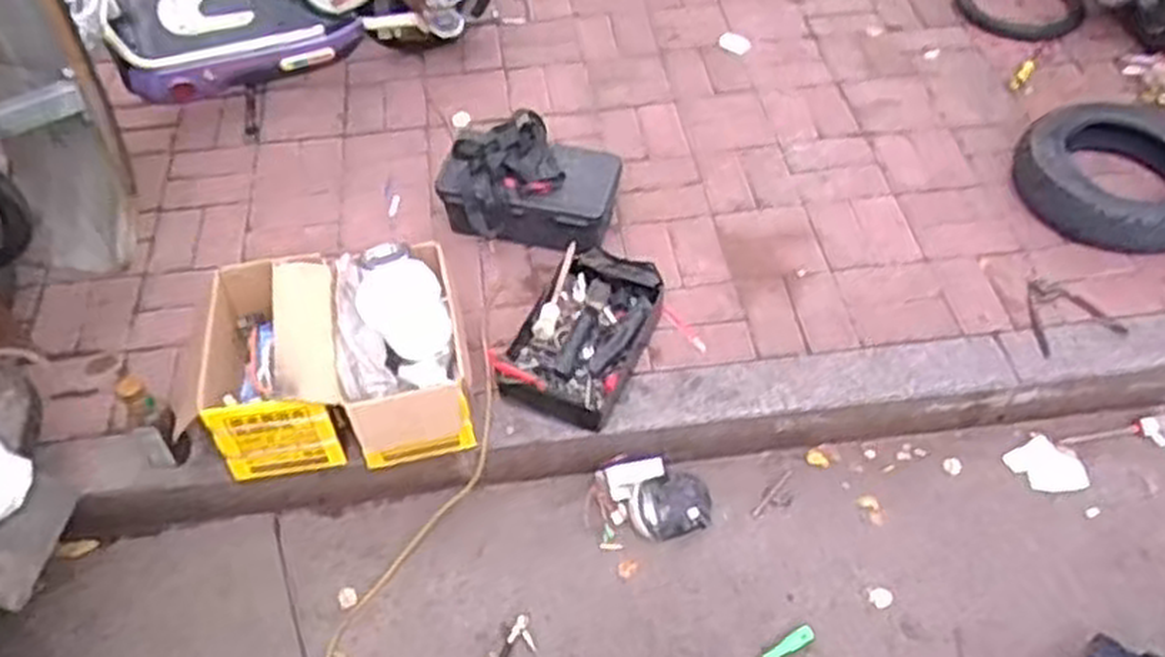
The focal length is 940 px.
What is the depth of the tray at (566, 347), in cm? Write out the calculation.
Edge pixels: (617, 256), (537, 412)
Physical size ≈ 32.1 cm
Apparent size = √((617 - 537)² + (412 - 256)²) = 175 px
Distance = focal length · physical size / apparent size = 940 · 32.1 / 175 = 172.4 cm
